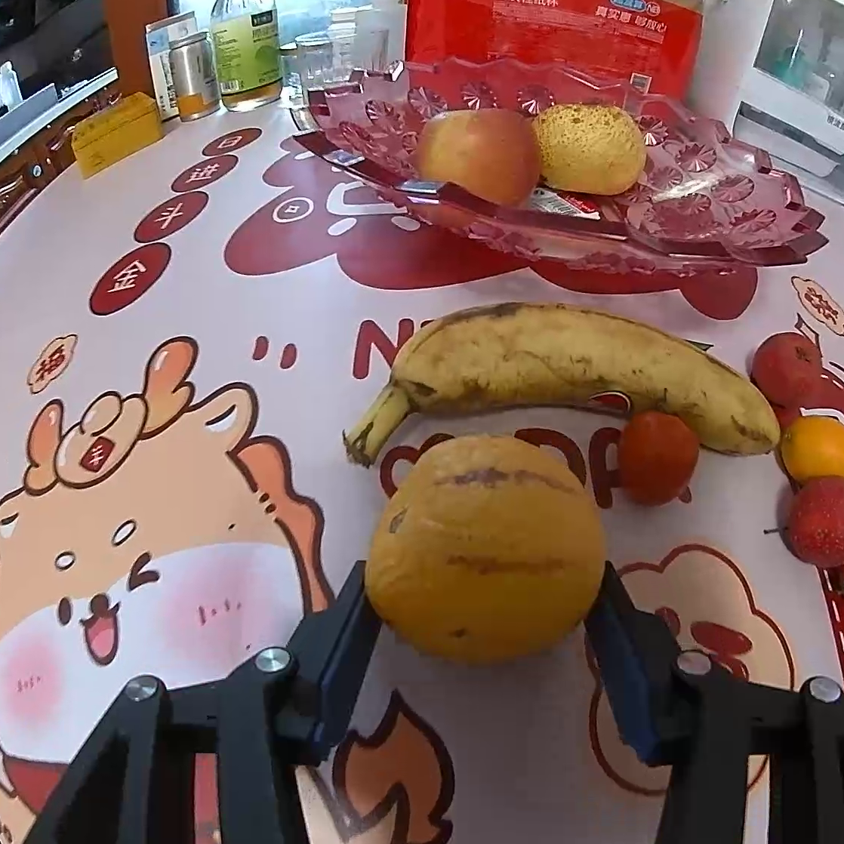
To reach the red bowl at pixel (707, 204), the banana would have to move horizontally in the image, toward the right.
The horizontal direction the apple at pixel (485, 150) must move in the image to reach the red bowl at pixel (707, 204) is right.
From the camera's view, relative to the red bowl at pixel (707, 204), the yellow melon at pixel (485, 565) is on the left.
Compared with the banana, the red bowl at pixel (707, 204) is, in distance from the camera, farther.
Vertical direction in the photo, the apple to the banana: down.
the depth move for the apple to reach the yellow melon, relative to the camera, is closer
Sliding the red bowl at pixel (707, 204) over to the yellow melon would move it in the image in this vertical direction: down.
